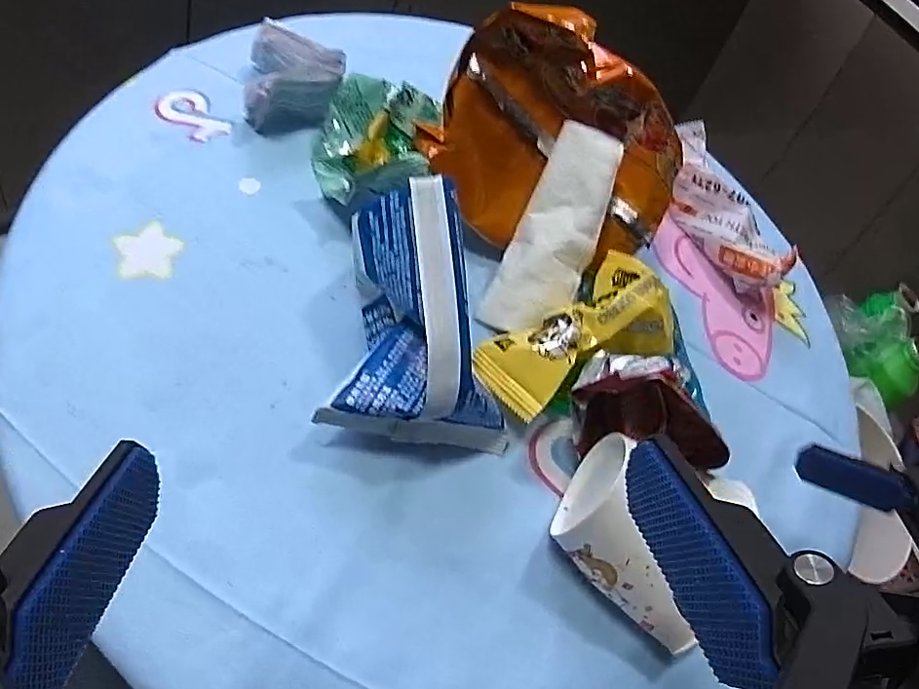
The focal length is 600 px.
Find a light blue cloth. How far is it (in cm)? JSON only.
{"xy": [366, 618], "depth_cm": 20.2}
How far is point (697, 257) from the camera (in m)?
0.39
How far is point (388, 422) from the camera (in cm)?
23.6
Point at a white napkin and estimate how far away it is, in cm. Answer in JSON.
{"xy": [551, 248], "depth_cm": 29.7}
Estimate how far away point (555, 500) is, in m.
0.25
